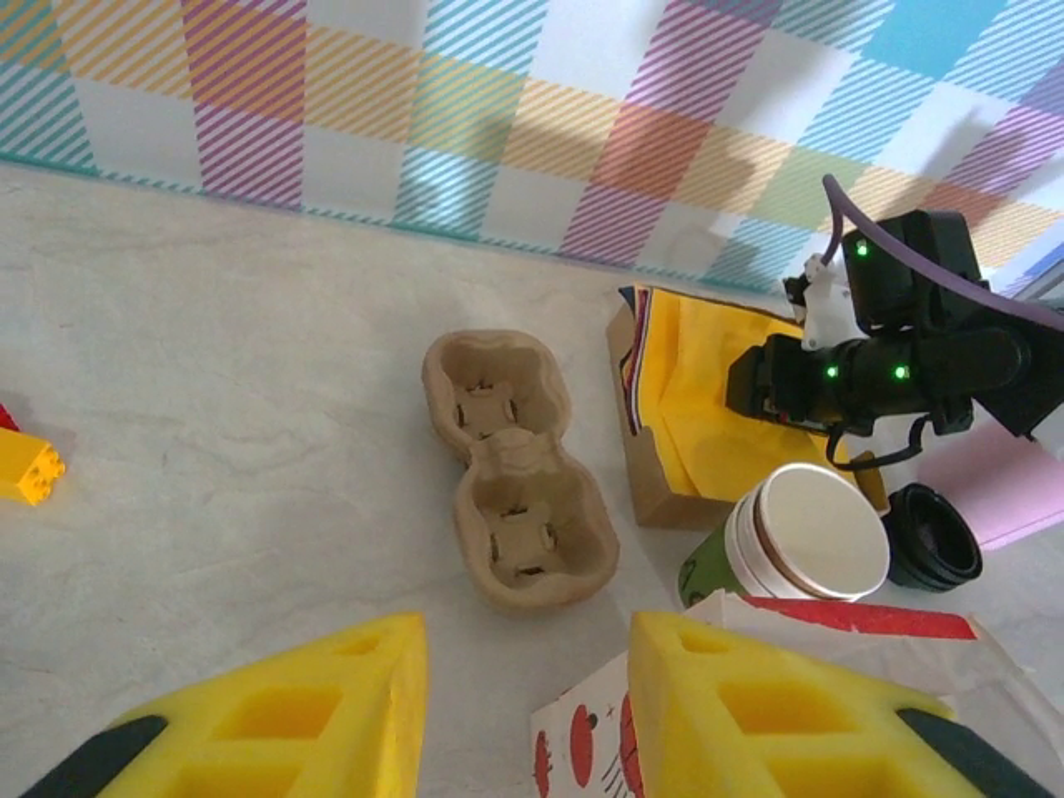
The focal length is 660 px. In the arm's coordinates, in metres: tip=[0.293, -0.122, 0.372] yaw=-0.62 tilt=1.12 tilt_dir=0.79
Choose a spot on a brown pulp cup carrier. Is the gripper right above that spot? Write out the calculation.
Brown pulp cup carrier: pixel (537, 541)
Where the gripper would land: below the image
Error right in the image: about 0.117 m
Error up in the image: about 0.173 m
Image right, in the arm's axes = (cos(yaw), sin(yaw)) = (cos(-0.62), sin(-0.62)) = (0.814, -0.581)
Image up, in the arm's axes = (-sin(yaw), cos(yaw)) = (0.581, 0.814)
Move = error right * image right + error up * image up = 0.117 * (0.814, -0.581) + 0.173 * (0.581, 0.814) = (0.196, 0.073) m
Target = tip + move = (0.293, -0.122) + (0.196, 0.073) = (0.489, -0.049) m
Length of the move = sqrt(0.196^2 + 0.073^2) = 0.209 m
Lined up (within 0.02 m)? 0.209 >= 0.02, so no
